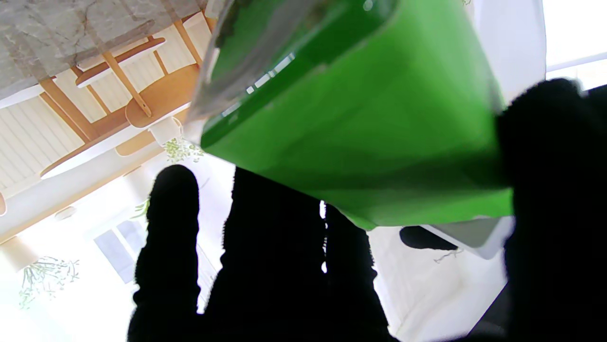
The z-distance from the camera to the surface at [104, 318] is 17 inches.
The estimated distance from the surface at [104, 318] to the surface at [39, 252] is 6 inches.
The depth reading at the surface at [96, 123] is 16 inches.
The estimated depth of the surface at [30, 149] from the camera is 15 inches.
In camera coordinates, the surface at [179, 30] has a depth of 17 inches.
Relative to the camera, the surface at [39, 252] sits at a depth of 16 inches.
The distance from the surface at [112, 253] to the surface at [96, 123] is 8 inches.
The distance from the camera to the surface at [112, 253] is 17 inches.
